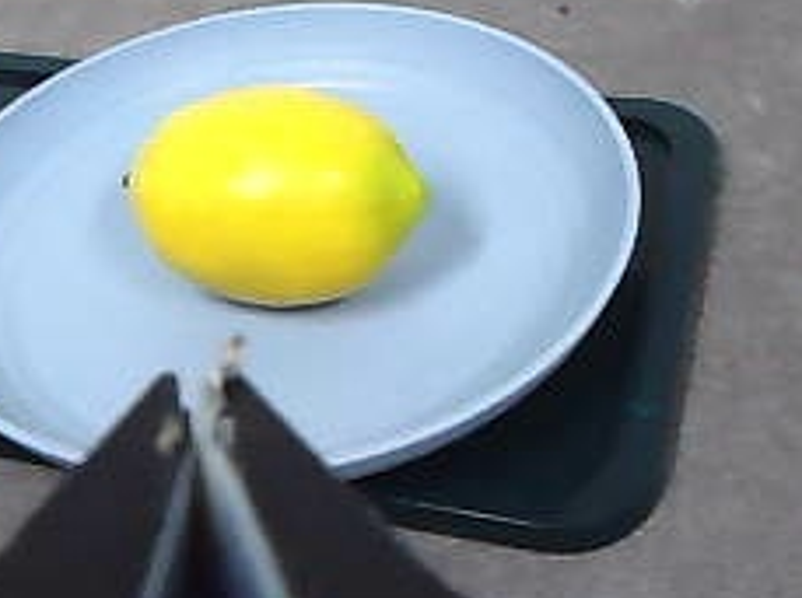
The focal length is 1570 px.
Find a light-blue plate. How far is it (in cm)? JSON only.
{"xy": [523, 155], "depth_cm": 44.2}
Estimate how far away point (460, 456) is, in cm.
37.5
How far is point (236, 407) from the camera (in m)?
0.122
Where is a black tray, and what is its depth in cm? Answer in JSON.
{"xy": [611, 445], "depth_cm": 36.9}
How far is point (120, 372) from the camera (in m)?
0.411
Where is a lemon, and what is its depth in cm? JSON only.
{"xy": [274, 190], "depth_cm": 38.5}
